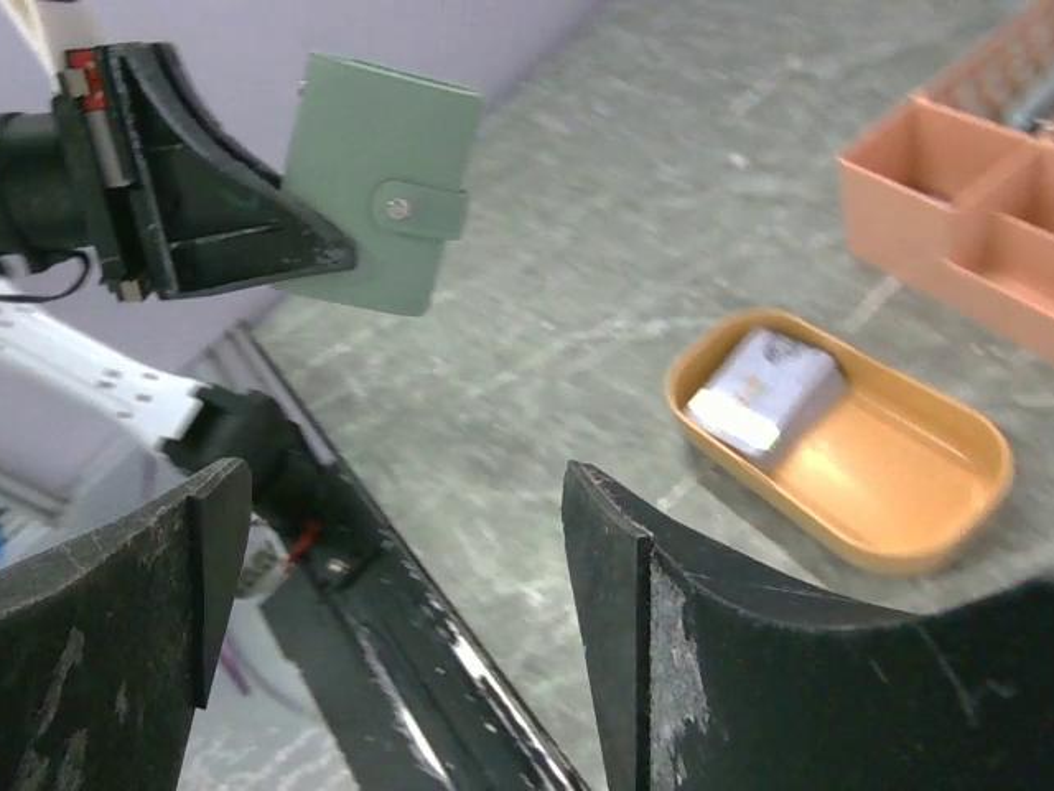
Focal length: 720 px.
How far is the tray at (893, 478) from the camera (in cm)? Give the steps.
Physical span ≈ 19.2 cm
Edge pixels: (697, 342), (978, 530)
Apparent span = √((978 − 697)² + (530 − 342)²) = 338 px
Distance = focal length × physical span ÷ apparent span = 720 × 19.2 ÷ 338 = 40.9 cm
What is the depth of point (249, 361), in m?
0.80
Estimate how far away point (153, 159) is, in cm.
28.1
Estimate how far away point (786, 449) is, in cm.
45.4
